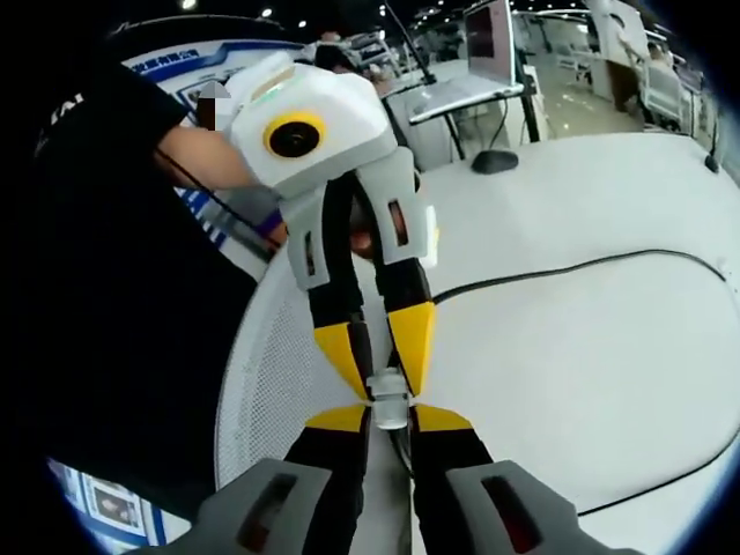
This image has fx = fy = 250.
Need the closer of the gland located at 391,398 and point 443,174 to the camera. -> gland located at 391,398
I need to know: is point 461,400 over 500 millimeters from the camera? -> no
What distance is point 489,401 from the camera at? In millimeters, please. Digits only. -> 217
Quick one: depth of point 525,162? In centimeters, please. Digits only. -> 39.3
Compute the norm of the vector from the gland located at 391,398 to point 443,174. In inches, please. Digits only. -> 19.5
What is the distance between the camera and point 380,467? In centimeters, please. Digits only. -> 22.7
